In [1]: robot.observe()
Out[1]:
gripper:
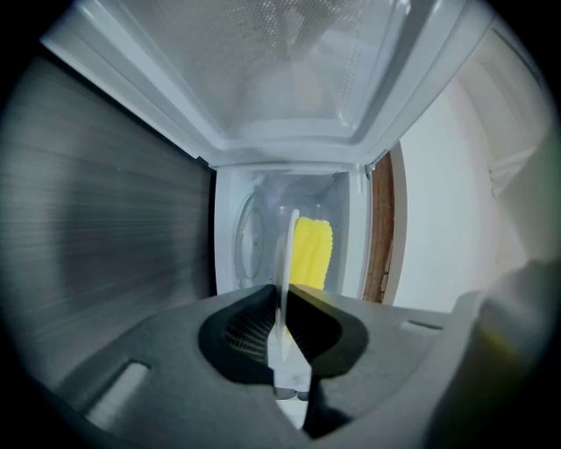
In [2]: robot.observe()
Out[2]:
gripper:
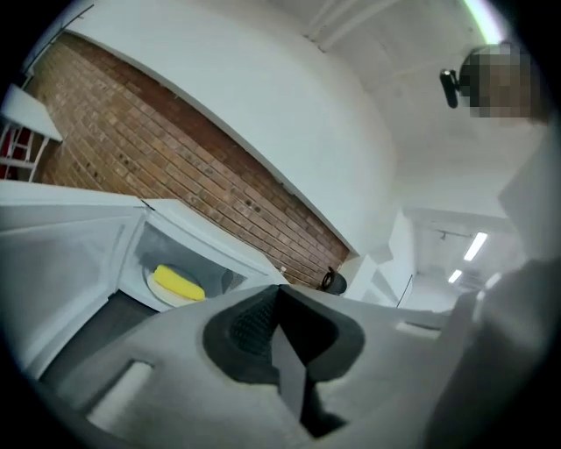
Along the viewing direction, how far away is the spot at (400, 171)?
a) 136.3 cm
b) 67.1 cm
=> a
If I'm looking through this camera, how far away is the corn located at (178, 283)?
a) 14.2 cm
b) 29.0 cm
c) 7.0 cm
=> b
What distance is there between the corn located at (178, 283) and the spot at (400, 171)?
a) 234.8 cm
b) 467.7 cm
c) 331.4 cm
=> a
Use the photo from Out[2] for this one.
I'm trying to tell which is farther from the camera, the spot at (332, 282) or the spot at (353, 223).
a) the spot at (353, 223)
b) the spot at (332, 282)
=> a
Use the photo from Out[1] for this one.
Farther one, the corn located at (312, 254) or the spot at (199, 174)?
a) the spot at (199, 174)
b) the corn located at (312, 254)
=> a
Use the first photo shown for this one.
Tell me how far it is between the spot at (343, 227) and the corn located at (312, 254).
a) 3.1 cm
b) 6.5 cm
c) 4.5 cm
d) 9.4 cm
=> d
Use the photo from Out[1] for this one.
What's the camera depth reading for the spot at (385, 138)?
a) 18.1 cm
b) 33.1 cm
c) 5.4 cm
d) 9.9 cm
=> d
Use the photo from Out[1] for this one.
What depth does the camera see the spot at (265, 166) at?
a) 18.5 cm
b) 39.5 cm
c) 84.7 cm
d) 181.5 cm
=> a
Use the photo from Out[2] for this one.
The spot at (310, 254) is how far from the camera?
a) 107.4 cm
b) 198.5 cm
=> a
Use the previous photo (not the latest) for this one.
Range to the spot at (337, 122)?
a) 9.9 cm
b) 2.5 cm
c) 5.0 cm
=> a
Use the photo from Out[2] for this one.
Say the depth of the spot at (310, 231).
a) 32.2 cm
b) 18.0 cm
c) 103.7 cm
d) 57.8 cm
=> c
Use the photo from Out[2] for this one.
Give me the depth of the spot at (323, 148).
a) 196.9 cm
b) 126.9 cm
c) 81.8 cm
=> c
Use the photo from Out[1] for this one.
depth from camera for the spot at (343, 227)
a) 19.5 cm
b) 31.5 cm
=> a
